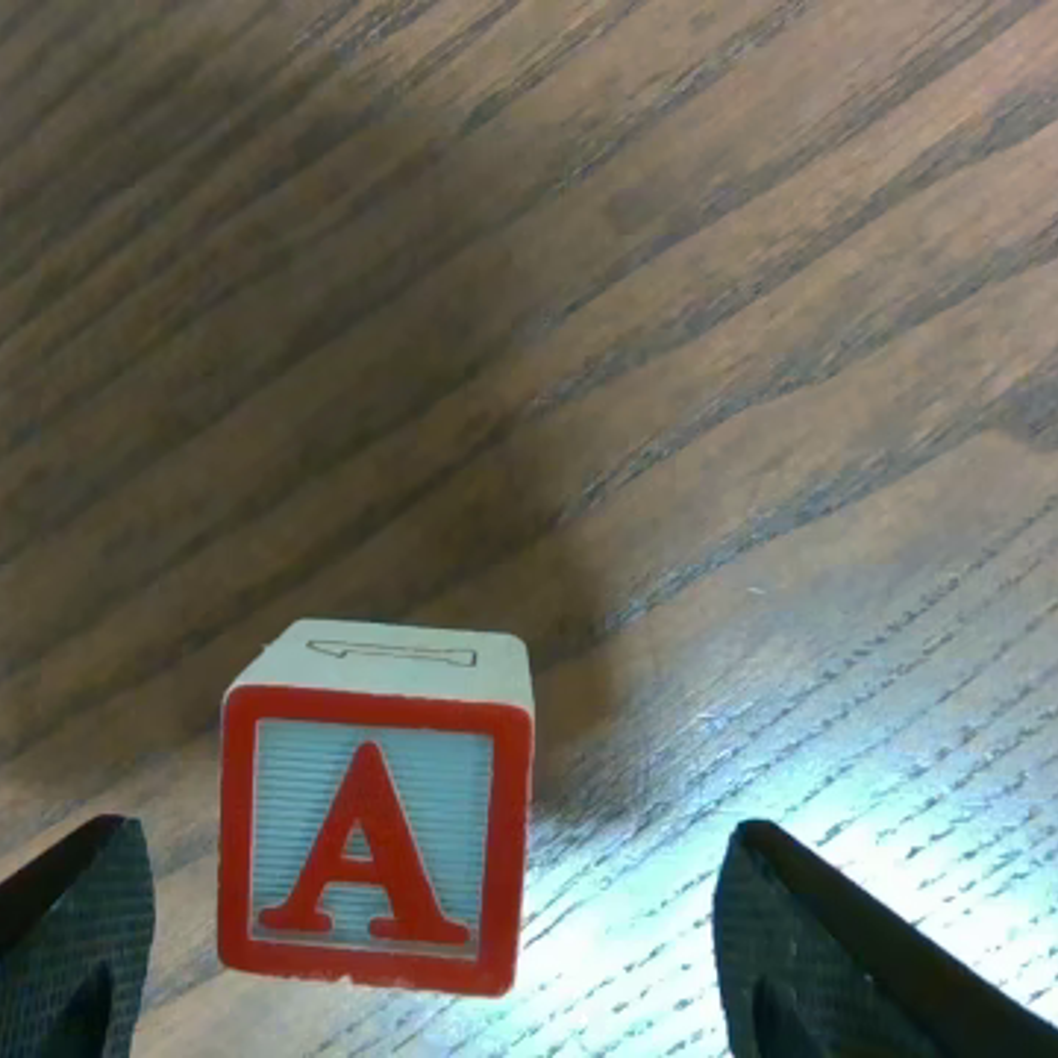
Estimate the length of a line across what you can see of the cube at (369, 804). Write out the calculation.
Actual span ≈ 2.8 cm
Edges: (220, 794), (525, 816)
Span in the image = √((525 - 220)² + (816 - 794)²) = 306 px
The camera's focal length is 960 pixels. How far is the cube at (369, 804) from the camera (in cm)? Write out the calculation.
Depth = focal length × actual span / span in the image = 960 × 2.8 / 306 = 8.8 cm
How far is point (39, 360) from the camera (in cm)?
11.9
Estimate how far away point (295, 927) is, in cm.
9.0
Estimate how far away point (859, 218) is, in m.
0.111
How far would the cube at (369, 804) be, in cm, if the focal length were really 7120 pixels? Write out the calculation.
Depth = focal length × actual span / span in the image = 7120 × 2.8 / 306 = 65.2 cm
